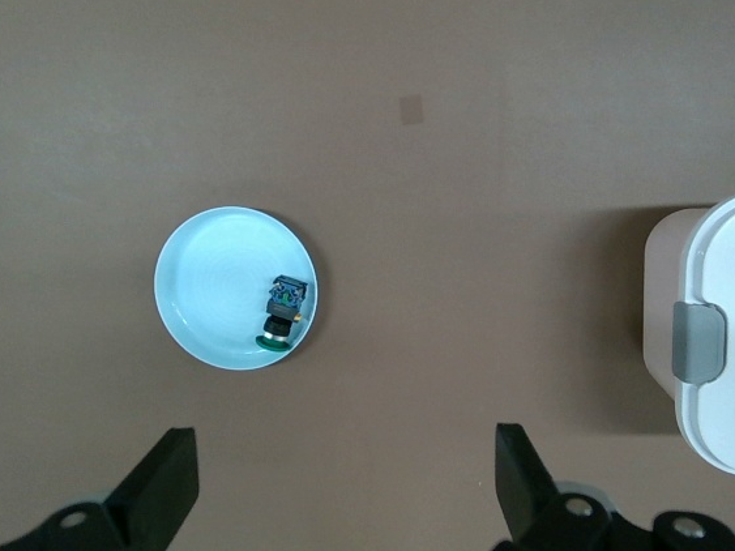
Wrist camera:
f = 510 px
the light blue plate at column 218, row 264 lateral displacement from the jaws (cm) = left 17.4
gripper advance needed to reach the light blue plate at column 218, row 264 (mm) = 409
